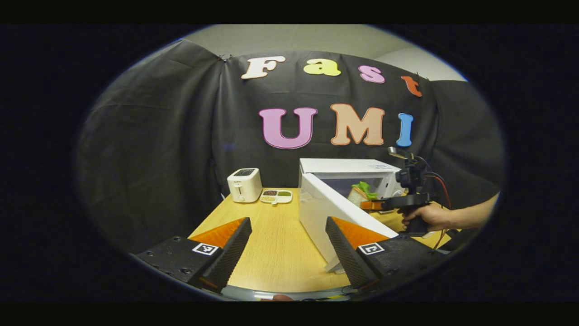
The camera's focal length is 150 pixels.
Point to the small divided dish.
(x=276, y=195)
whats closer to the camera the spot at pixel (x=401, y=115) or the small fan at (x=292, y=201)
This image doesn't seem to have a small fan in it.
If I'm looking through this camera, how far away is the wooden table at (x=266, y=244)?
About 398 mm
